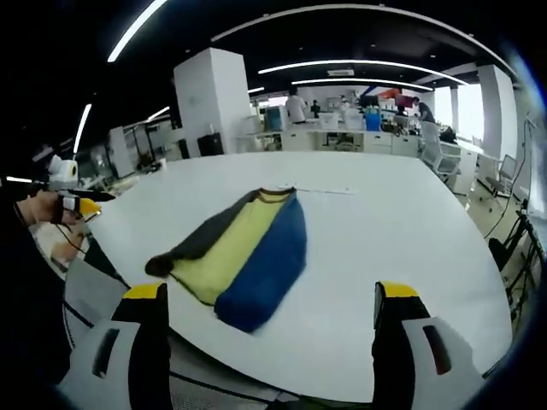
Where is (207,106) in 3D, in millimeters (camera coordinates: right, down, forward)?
(-1077, -1710, 2638)

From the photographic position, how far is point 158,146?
6.440 metres

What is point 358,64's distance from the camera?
3.874 meters

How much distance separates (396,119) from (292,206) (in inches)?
150.56

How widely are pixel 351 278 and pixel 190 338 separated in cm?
29.8

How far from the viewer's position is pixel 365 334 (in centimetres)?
18.5

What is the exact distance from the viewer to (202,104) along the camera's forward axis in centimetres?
265.1

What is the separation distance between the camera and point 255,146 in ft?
11.787

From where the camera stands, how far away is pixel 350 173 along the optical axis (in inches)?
28.39

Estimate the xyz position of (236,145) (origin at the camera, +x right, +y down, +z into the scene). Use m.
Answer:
(-0.607, -1.086, 3.096)

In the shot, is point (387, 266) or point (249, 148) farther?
point (249, 148)

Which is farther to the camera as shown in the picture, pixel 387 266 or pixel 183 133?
pixel 183 133

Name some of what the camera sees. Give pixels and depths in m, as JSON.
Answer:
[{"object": "white pillar", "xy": [209, 102], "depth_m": 2.591}, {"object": "thin pale strip", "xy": [325, 190], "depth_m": 0.612}]

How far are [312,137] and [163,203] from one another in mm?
2353

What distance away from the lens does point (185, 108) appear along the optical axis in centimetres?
281.8

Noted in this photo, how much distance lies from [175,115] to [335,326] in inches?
156.59

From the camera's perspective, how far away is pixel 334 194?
0.577 metres

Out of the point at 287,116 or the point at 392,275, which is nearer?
the point at 392,275
